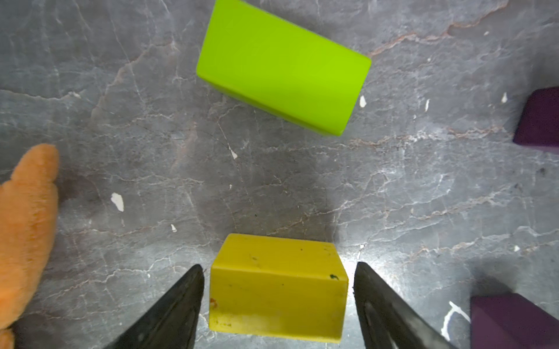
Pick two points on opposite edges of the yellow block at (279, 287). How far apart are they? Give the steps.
Real span: about 5.4 cm
Edge pixels: (210, 280), (346, 294)
Apparent span = sqrt((346 - 210)^2 + (294 - 280)^2) = 137 px
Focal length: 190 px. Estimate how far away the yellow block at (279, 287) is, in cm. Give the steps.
Distance from the camera = focal length * real span / apparent span = 190 * 5.4 / 137 = 7.5 cm
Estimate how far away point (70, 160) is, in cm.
10.6
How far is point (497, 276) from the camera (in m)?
0.109
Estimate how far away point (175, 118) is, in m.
0.102
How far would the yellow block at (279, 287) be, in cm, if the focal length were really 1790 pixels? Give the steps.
Distance from the camera = focal length * real span / apparent span = 1790 * 5.4 / 137 = 70.6 cm
